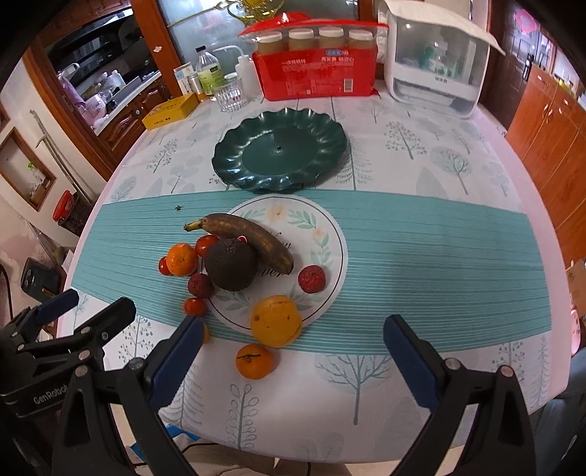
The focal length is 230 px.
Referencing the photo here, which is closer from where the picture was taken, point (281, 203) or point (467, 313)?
point (467, 313)

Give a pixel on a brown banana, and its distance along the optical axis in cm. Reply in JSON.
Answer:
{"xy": [249, 235], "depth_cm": 27.1}

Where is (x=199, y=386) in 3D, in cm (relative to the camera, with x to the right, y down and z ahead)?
(-11.8, 16.9, 22.6)

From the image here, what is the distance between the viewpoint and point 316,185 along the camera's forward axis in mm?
334

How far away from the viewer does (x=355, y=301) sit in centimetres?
25.2

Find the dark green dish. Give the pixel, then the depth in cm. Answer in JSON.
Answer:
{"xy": [280, 159], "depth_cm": 36.4}

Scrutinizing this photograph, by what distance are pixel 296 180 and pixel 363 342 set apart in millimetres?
241

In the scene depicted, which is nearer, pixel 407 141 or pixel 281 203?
pixel 281 203

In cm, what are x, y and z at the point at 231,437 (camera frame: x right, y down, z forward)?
(-7.5, 22.3, 19.3)

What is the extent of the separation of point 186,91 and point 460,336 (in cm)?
95.0

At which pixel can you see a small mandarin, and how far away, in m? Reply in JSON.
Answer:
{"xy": [254, 360], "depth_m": 0.204}

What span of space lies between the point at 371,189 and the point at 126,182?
573 mm

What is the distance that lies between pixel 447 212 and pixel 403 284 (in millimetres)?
149

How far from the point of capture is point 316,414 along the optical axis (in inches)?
7.86

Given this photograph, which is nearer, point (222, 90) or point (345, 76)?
point (345, 76)

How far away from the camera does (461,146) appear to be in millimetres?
345

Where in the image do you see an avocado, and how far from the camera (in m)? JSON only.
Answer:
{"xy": [230, 263], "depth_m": 0.239}

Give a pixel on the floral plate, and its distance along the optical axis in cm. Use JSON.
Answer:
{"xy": [323, 234], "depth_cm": 29.6}

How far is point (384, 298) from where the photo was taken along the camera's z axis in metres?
0.25

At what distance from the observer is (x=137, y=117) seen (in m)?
1.12

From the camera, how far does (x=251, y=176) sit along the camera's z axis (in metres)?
0.35

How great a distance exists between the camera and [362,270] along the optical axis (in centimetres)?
26.8

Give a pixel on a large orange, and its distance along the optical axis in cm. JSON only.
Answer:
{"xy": [274, 321], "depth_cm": 21.1}
